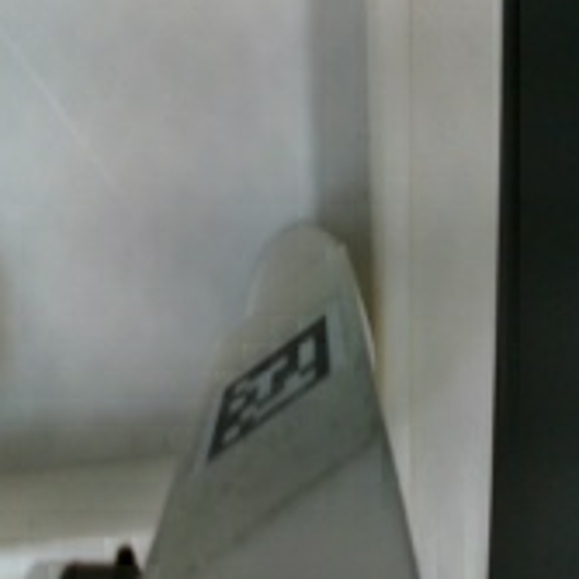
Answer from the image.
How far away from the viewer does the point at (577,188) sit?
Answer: 15 cm.
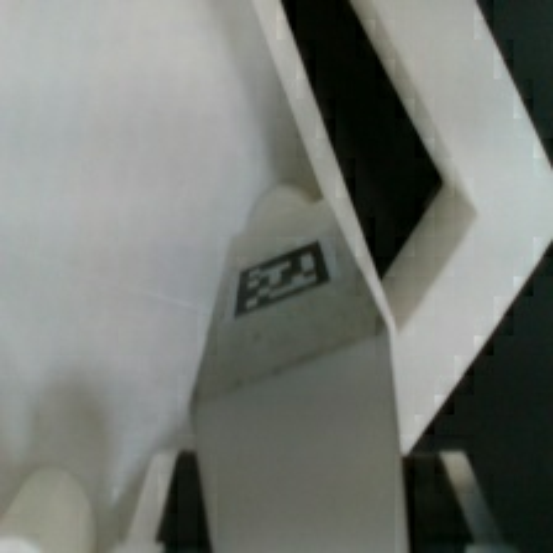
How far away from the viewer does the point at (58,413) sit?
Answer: 14 cm.
